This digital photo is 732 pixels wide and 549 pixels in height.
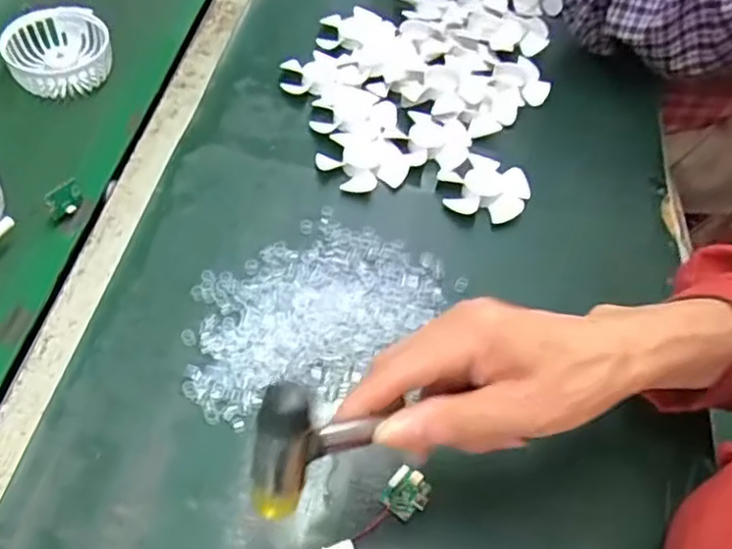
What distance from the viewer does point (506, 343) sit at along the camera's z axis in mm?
280

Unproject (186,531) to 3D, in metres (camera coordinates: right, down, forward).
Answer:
(-0.101, 0.144, 0.342)

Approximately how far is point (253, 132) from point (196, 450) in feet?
0.939

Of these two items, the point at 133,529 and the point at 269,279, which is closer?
the point at 133,529

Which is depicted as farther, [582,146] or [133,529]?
[582,146]

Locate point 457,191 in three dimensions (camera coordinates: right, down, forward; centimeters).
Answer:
(7.0, -6.3, 52.1)

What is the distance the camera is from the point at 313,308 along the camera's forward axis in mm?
422

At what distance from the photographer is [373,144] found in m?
0.536

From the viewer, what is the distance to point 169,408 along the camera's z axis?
386 mm

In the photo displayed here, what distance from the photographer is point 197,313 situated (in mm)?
428

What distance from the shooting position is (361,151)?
53.1 centimetres

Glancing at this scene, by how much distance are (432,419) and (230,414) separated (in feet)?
0.509

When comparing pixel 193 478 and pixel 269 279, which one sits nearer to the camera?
pixel 193 478

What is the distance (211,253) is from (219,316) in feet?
0.195

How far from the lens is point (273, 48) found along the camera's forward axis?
0.622 metres

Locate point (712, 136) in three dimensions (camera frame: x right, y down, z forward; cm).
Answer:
(35.5, -13.9, 70.9)

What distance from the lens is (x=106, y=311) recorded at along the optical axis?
42.2 centimetres

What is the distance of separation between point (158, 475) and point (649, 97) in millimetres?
595

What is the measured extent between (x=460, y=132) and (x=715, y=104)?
0.991 ft

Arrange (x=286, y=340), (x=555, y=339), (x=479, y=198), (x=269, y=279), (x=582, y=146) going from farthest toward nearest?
1. (x=582, y=146)
2. (x=479, y=198)
3. (x=269, y=279)
4. (x=286, y=340)
5. (x=555, y=339)

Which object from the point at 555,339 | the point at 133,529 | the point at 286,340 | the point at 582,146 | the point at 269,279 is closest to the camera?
the point at 555,339

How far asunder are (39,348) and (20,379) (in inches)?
0.97

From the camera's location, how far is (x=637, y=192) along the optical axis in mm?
616
